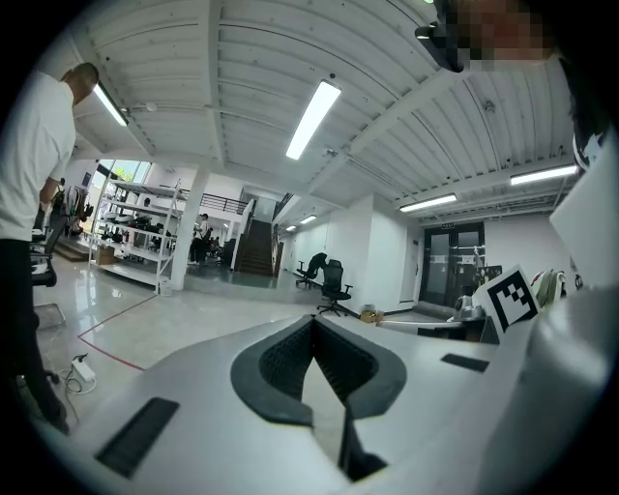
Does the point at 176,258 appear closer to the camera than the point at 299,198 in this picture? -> Yep.
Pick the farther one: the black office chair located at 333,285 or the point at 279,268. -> The point at 279,268.
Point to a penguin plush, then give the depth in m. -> Not in view.
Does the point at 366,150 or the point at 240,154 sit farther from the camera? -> The point at 240,154.
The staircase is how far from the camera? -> 5.84m.
